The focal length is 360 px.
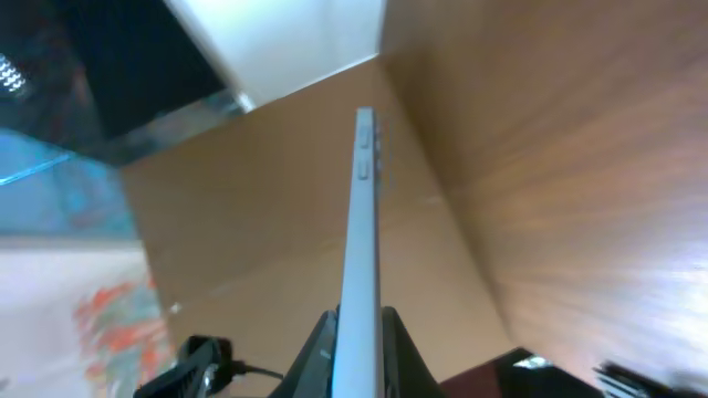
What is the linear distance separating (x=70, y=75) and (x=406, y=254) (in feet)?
3.016

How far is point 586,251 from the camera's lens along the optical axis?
43.8 centimetres

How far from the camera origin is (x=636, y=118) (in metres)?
0.306

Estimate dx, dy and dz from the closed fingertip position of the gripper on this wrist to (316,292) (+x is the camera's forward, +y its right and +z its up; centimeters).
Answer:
(75.3, -8.0, -18.8)

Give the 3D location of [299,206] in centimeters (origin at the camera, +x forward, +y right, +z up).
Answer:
(87.3, -12.6, -2.0)

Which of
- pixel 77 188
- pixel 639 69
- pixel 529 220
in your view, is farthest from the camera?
pixel 77 188

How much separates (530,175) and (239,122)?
0.688m

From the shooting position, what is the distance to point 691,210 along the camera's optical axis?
29.2 cm

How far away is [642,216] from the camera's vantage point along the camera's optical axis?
0.341 metres

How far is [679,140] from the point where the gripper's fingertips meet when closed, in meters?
0.327

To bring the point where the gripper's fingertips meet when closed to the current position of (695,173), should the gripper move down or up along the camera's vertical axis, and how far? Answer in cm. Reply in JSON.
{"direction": "up", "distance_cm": 5.4}

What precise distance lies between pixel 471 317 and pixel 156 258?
769 mm

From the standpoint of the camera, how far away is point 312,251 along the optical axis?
860mm

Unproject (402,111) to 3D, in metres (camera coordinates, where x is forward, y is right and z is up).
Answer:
(0.888, 0.126, 0.215)

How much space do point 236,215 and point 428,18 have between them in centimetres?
60.3

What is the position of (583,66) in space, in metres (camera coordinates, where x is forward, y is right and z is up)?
(0.336, 0.220, 0.124)

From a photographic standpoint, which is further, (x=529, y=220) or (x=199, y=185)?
(x=199, y=185)

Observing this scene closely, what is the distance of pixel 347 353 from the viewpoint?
6.6 cm

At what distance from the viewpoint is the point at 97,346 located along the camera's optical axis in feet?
6.717

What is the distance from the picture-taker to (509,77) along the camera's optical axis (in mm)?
450

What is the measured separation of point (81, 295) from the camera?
190.3 cm

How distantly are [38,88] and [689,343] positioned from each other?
4.263 ft

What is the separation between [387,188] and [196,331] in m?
0.567

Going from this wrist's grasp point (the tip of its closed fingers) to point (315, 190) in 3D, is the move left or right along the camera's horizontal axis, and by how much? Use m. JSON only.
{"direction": "left", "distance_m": 0.085}

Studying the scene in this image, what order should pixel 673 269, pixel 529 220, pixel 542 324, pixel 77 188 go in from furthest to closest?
pixel 77 188, pixel 542 324, pixel 529 220, pixel 673 269

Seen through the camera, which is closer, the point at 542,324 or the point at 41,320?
the point at 542,324
